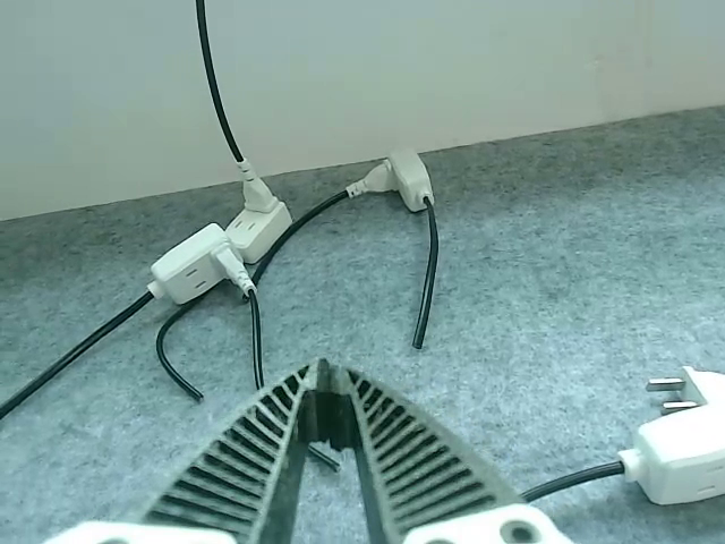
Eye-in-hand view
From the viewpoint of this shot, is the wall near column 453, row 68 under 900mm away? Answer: yes
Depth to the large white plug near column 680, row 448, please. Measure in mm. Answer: The large white plug near column 680, row 448 sits about 179mm away.
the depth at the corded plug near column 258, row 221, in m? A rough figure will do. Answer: 0.35m, roughly.
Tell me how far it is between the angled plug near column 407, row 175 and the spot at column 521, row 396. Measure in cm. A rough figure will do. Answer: Around 18cm.
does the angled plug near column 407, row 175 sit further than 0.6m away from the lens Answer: no
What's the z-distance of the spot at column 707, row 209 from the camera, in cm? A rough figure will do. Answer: Maybe 32cm.
